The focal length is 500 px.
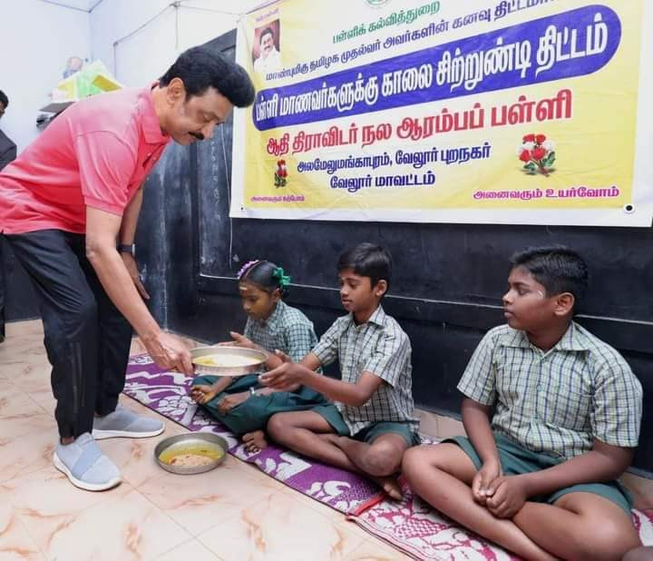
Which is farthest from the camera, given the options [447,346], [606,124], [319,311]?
[319,311]

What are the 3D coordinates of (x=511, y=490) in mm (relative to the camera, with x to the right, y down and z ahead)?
(466, 530, 1269)

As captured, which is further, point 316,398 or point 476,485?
point 316,398

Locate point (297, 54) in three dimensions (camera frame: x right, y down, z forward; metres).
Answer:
(-0.13, -1.03, 2.30)

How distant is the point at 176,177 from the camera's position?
3281 millimetres

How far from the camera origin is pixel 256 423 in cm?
190

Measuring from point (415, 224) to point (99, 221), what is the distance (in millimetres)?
1159

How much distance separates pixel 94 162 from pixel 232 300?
162cm

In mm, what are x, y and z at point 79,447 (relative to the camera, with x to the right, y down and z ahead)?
(-814, 548, 1655)

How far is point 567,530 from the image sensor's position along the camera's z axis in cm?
116

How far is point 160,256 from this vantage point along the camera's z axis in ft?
11.4

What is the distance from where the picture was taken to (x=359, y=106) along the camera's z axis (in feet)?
6.84

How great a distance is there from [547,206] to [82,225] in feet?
5.07

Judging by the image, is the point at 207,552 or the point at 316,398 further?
the point at 316,398

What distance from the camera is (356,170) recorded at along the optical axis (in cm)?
211

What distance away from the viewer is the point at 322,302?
2352mm

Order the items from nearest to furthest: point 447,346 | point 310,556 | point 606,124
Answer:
point 310,556 < point 606,124 < point 447,346

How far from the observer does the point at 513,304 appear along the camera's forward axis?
141 centimetres

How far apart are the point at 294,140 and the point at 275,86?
297 mm

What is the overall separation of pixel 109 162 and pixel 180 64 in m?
0.34

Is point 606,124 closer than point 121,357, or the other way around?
point 606,124

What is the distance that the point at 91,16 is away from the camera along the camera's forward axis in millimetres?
4227

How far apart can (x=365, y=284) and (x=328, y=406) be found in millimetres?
510
